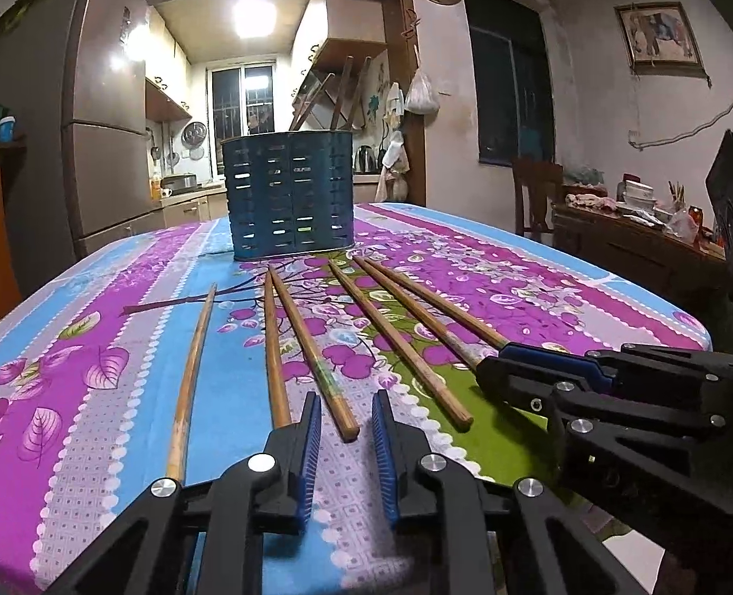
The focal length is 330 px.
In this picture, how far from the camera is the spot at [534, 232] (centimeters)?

About 185 cm.

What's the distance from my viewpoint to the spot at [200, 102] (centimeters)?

About 276 cm.

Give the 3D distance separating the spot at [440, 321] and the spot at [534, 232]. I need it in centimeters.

About 199 cm.

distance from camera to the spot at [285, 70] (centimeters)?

About 296 cm.

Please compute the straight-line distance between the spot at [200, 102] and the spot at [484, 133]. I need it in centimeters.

About 297 cm.

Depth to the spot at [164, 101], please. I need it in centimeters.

About 193 cm.

